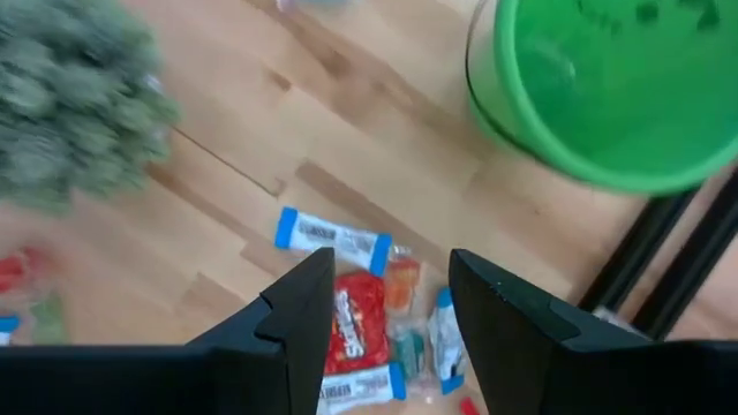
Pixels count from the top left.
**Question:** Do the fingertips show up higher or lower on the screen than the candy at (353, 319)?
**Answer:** In the picture, the fingertips appear higher than the candy at (353, 319).

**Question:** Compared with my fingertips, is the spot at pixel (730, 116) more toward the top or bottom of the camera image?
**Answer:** The spot at pixel (730, 116) is nearer the top of the camera image than the fingertips.

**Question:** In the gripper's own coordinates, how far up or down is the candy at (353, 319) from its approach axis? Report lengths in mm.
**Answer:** Shift 150 mm down.

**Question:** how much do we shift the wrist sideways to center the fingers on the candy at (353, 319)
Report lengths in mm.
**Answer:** Estimate: 23 mm left.

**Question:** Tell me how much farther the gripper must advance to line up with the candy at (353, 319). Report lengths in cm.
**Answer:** The candy at (353, 319): 17.3 cm.

